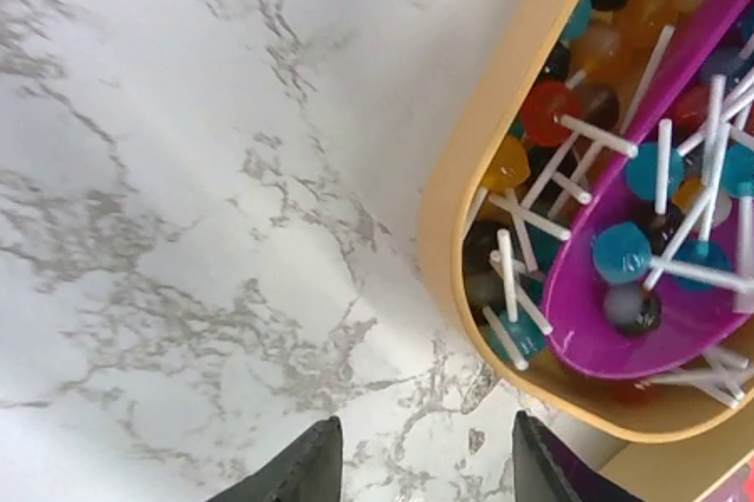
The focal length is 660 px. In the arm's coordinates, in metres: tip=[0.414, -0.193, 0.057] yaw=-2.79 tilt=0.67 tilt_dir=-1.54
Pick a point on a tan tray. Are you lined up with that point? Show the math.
Tan tray: pixel (682, 413)
Spot straight below the gripper: (387, 373)
Error right in the picture ~ 0.075 m
Error up in the picture ~ -0.007 m
Picture right, in the arm's axes = (cos(yaw), sin(yaw)) = (cos(-2.79), sin(-2.79)) = (-0.939, -0.344)
Picture up, in the arm's axes = (-sin(yaw), cos(yaw)) = (0.344, -0.939)
Move = error right * picture right + error up * picture up = 0.075 * (-0.939, -0.344) + (-0.007) * (0.344, -0.939) = (-0.073, -0.019) m
Goal = tip + move = (0.414, -0.193) + (-0.073, -0.019) = (0.341, -0.212) m
Distance to move = sqrt((-0.073)**2 + (-0.019)**2) = 0.075 m
Lined up (within 0.02 m)? 0.075 >= 0.02, so no
